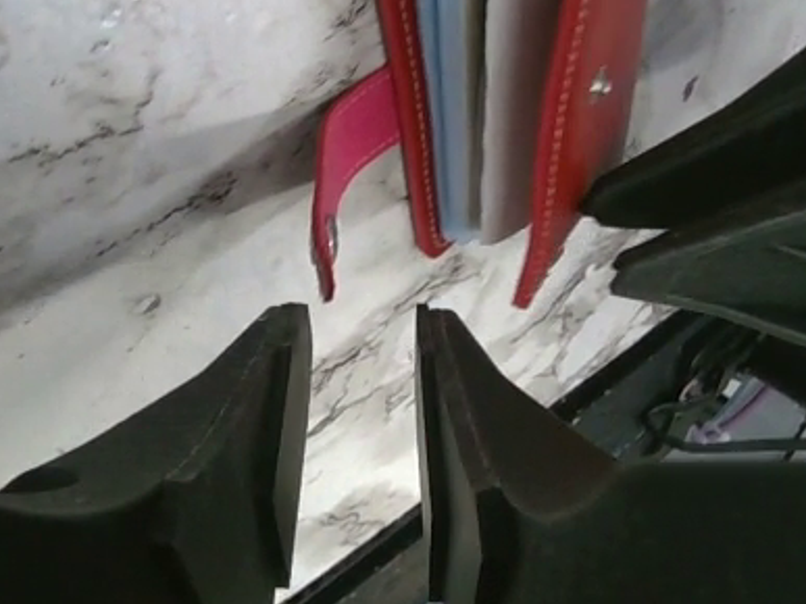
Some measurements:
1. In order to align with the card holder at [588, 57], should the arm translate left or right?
right
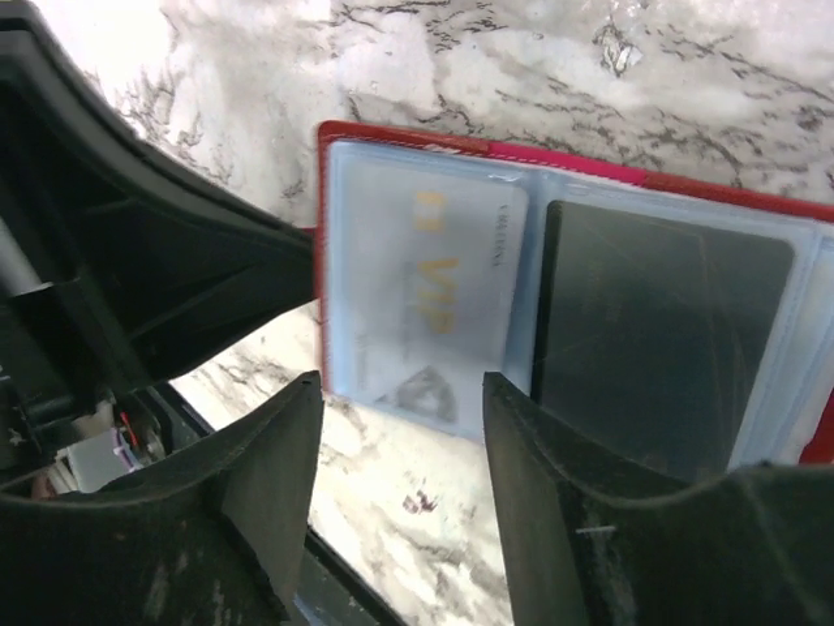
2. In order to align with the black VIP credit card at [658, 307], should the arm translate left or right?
right
